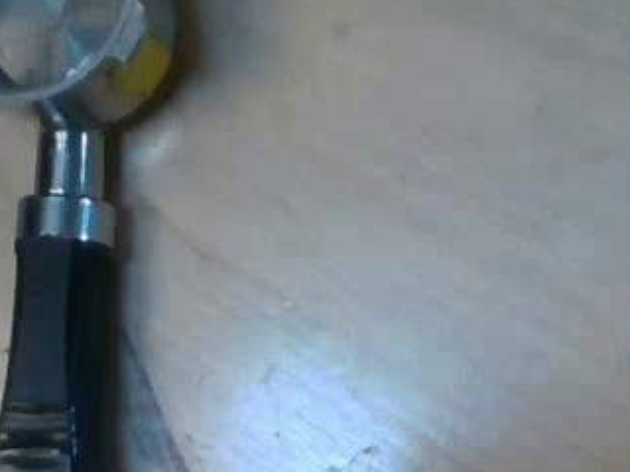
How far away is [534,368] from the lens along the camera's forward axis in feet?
0.997

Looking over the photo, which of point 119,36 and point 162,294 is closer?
point 119,36

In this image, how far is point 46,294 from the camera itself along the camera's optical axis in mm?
302

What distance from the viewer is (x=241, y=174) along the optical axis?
325 millimetres

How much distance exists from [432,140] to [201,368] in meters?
0.085

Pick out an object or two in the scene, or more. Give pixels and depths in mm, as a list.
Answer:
- holder (54,301): 302 mm

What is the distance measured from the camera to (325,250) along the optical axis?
317mm

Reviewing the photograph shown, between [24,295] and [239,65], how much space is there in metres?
0.085

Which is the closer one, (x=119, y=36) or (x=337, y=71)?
(x=119, y=36)

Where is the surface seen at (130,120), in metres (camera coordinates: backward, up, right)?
(-0.332, 0.032, -0.051)

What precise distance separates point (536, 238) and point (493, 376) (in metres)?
0.036

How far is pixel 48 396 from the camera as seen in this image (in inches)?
11.71

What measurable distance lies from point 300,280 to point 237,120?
0.154 ft

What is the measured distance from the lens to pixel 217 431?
31.5 centimetres

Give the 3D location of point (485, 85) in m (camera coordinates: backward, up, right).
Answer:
(-0.317, 0.038, 0.043)

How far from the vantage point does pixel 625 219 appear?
0.306 m

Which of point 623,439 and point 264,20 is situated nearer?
point 623,439

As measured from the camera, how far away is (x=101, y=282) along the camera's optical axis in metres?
0.312
